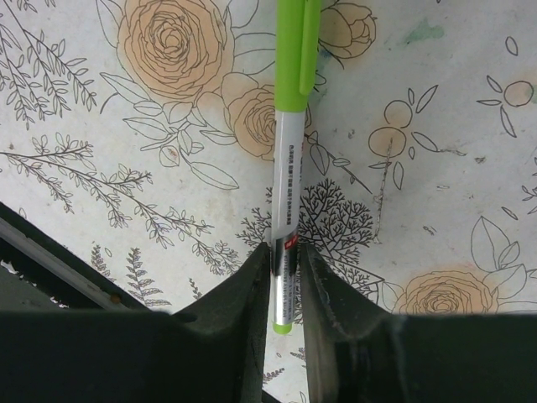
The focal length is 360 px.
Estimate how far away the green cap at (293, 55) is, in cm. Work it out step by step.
Actual size ≈ 1.2 cm
Edge pixels: (276, 55), (316, 56)
Size in pixels = √((316 - 276)² + (56 - 55)²) = 40 px
Depth = focal length × actual size / size in pixels = 360 × 1.2 / 40 = 10.8 cm
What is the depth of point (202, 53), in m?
0.122
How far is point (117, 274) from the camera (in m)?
0.175
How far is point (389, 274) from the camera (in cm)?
15.0
